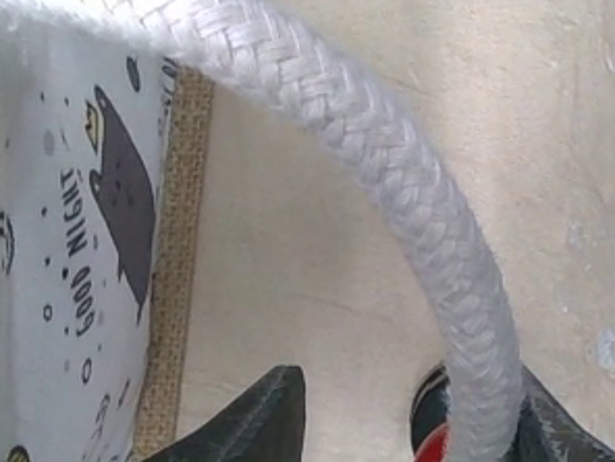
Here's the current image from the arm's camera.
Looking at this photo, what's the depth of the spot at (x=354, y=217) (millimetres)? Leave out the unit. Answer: 255
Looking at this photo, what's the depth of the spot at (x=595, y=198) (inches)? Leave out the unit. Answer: 9.5
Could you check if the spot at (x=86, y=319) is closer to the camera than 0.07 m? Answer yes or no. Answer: No
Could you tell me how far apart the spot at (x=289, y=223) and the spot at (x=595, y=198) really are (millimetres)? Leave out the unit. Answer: 96
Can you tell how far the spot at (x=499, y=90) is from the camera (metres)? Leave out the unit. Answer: 0.246
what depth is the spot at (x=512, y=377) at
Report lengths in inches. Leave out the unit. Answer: 4.1
